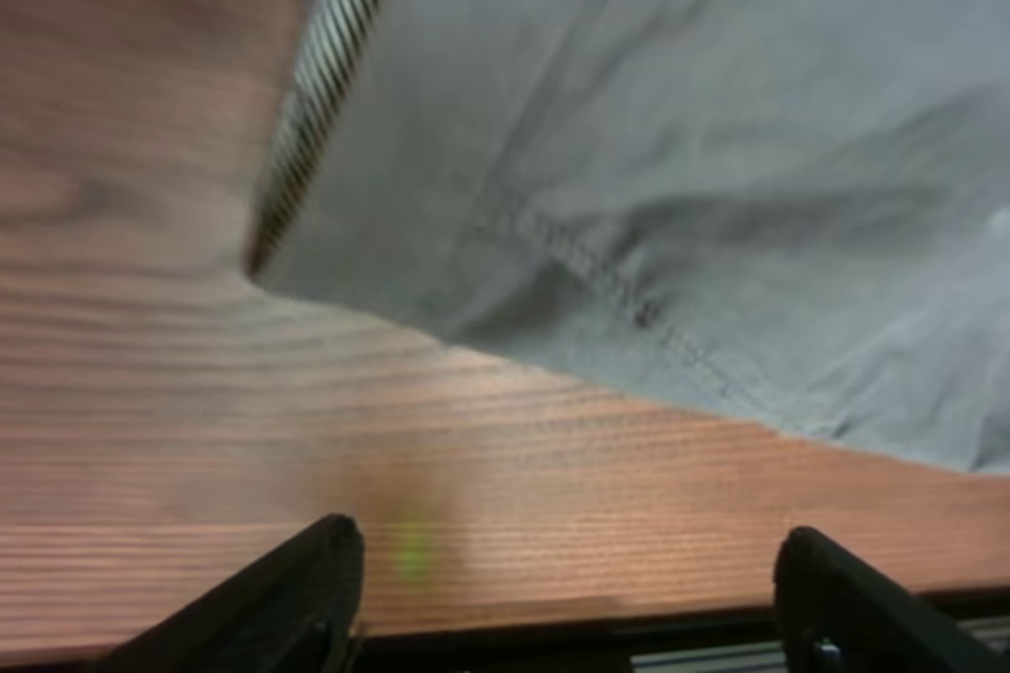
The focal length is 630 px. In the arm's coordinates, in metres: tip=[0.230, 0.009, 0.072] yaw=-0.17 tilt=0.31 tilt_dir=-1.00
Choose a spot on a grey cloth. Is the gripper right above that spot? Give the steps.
Grey cloth: pixel (791, 202)
Where the gripper would land: (500, 250)
Error right in the picture ≈ 0.080 m
Error up in the picture ≈ 0.006 m
Picture right, in the arm's axes = (cos(yaw), sin(yaw)) = (cos(-0.17), sin(-0.17)) = (0.986, -0.169)
Picture up, in the arm's axes = (-sin(yaw), cos(yaw)) = (0.169, 0.986)
Move = error right * picture right + error up * picture up = 0.080 * (0.986, -0.169) + 0.006 * (0.169, 0.986) = (0.080, -0.008) m
Target = tip + move = (0.230, 0.009) + (0.080, -0.008) = (0.310, 0.001) m
Length of the move = sqrt(0.080^2 + (-0.008)^2) = 0.080 m
Lined up (within 0.02 m)? 0.080 >= 0.02, so no
